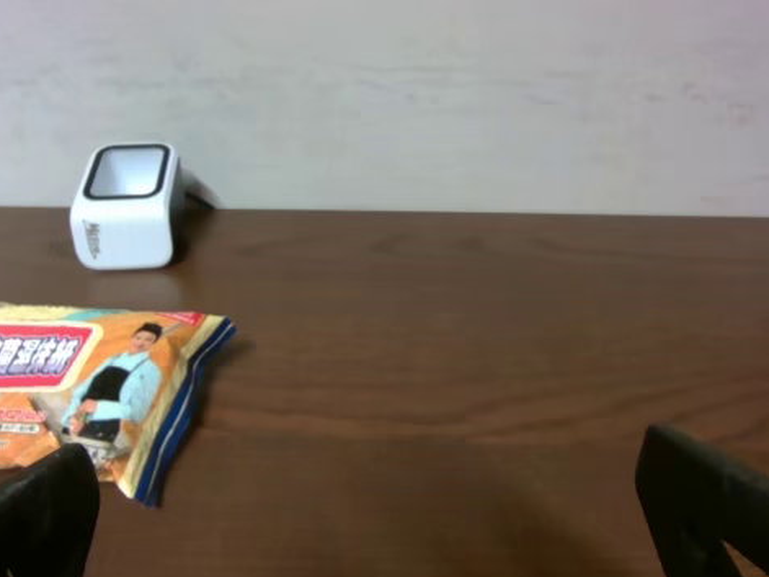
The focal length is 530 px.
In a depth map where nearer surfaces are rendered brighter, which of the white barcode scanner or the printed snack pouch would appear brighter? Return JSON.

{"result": "the printed snack pouch"}

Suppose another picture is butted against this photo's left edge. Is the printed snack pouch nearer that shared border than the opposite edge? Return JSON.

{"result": "yes"}

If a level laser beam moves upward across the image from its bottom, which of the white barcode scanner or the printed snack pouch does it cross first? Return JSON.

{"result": "the printed snack pouch"}

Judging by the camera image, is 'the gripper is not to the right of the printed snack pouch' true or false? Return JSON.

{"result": "false"}

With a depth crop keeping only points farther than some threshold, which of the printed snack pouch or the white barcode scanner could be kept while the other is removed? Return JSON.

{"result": "the white barcode scanner"}

